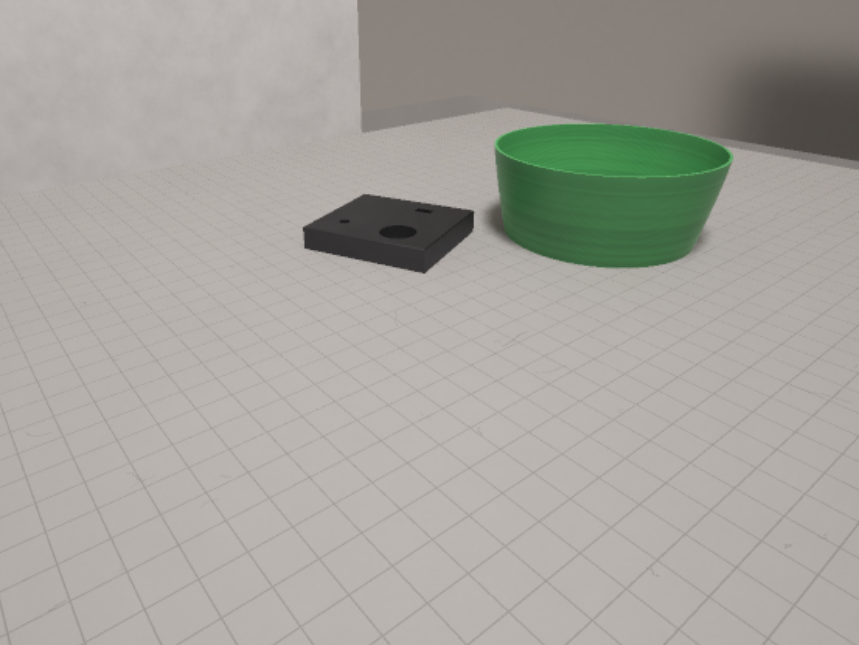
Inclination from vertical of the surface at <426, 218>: 89 degrees
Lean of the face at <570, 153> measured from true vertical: 10 degrees
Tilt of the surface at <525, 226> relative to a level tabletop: 78 degrees
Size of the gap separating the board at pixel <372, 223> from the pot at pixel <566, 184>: 14 mm
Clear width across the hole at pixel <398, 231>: 19 mm
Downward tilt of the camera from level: 29 degrees
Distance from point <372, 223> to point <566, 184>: 97 mm
